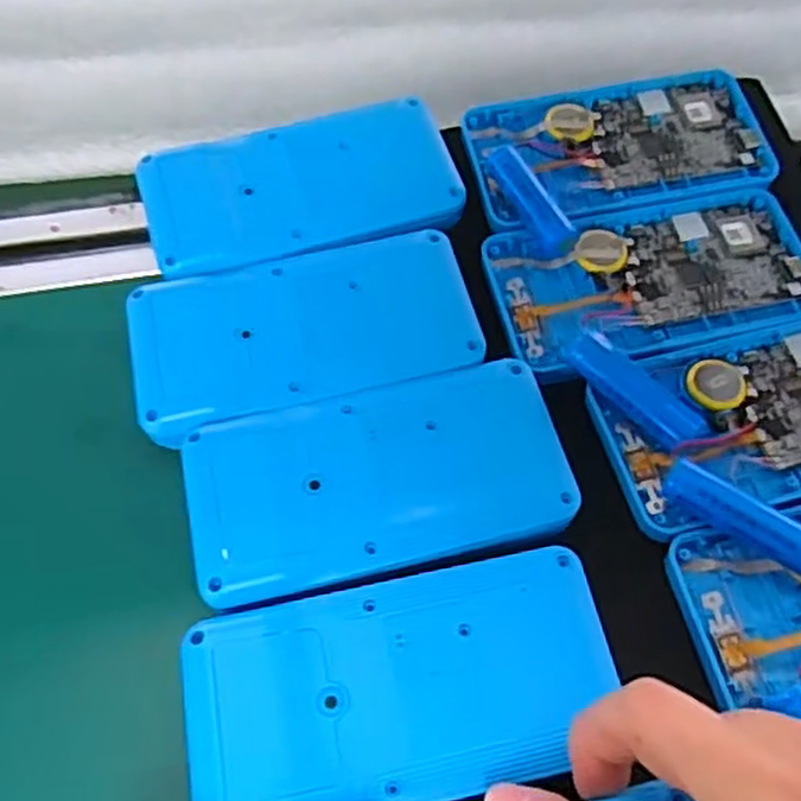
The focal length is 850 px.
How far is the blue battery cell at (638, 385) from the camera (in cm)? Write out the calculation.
Endpoints: (570, 343), (698, 444)
Actual span ≈ 5.5 cm
Span in pixels = √((698 − 570)² + (444 − 343)²) = 163 px
Depth = focal length × actual span ÷ span in pixels = 850 × 5.5 ÷ 163 = 28.7 cm
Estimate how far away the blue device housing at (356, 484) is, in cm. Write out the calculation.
Endpoints: (190, 526), (559, 440)
Actual span ≈ 12.2 cm
Span in pixels = √((559 − 190)² + (526 − 440)²) = 379 px
Depth = focal length × actual span ÷ span in pixels = 850 × 12.2 ÷ 379 = 27.4 cm
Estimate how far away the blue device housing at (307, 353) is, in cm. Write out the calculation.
Endpoints: (131, 375), (464, 282)
Actual span ≈ 12.3 cm
Span in pixels = √((464 − 131)² + (375 − 282)²) = 346 px
Depth = focal length × actual span ÷ span in pixels = 850 × 12.3 ÷ 346 = 30.2 cm
